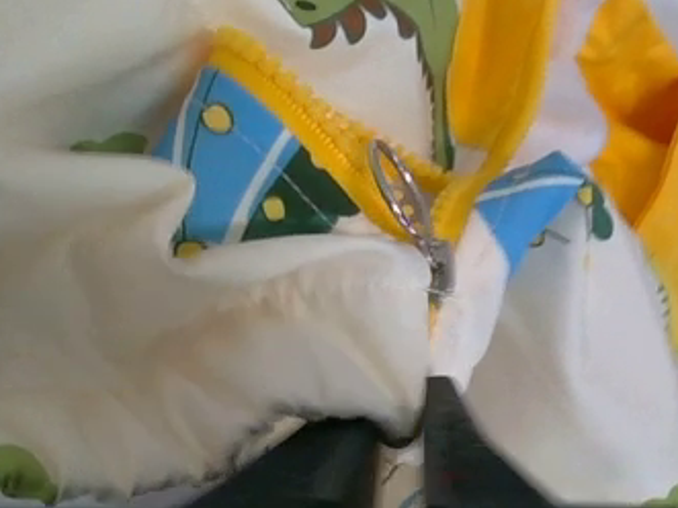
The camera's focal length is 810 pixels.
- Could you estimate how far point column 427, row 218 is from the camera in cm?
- 15.2 cm
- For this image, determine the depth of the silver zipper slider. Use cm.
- 15.1 cm
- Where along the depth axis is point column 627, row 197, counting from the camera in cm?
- 31.0 cm
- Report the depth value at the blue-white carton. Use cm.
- no blue-white carton in this image
